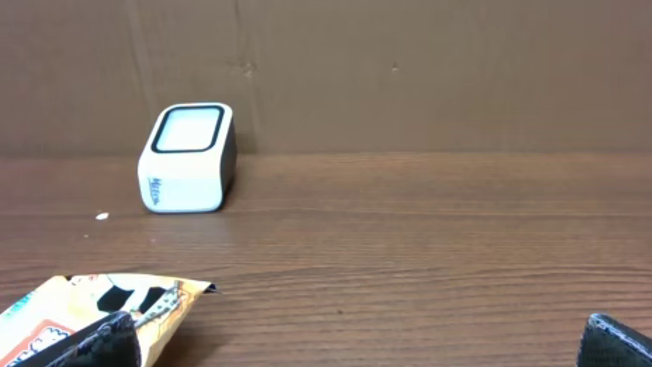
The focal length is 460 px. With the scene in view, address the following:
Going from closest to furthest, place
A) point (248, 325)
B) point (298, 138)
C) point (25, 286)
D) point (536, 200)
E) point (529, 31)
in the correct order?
point (248, 325) → point (25, 286) → point (536, 200) → point (529, 31) → point (298, 138)

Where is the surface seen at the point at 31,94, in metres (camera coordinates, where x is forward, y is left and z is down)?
(0.665, 0.416, -0.126)

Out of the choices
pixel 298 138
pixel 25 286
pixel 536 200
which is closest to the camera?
pixel 25 286

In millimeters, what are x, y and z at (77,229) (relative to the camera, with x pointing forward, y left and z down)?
(501, 262, 49)

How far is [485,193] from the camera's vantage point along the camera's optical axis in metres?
0.519

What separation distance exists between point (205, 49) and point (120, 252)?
0.288 meters

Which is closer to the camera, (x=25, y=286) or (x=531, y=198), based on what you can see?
(x=25, y=286)

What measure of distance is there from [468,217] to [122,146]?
505mm

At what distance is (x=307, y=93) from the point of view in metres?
0.618

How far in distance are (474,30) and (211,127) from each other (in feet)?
1.125

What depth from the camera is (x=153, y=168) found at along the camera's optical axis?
497 millimetres

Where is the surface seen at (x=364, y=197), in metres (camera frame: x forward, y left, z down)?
(0.526, -0.045, 0.016)

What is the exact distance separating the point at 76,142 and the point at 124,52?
168 mm

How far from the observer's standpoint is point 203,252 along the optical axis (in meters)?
0.450

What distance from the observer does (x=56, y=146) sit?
0.702 meters

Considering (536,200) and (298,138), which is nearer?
(536,200)

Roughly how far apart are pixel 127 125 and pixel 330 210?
13.87 inches

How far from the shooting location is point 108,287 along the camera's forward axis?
1.040ft

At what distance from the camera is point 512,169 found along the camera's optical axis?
571mm

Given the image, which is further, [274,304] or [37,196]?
[37,196]

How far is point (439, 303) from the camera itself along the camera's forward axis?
1.198 ft

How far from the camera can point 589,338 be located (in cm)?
8.8

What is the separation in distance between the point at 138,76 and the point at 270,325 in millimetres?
432
